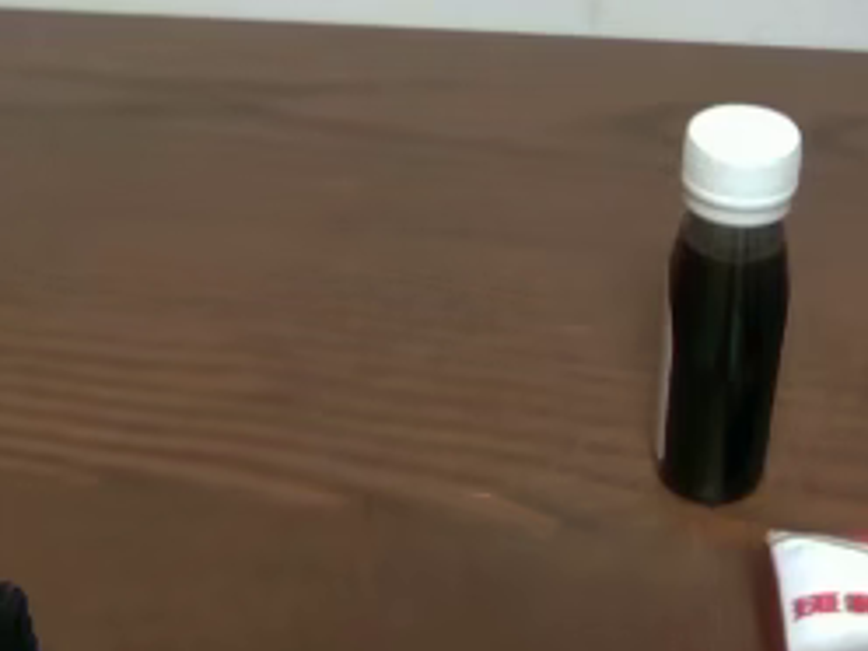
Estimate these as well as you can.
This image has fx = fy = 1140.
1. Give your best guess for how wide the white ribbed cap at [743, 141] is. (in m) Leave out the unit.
0.029
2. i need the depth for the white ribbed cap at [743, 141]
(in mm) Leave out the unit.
288
